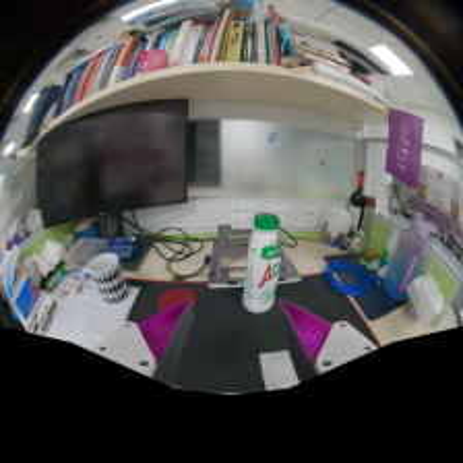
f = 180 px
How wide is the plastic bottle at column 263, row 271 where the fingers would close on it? about 5.6 centimetres
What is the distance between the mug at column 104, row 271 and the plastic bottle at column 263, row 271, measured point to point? about 30.7 centimetres
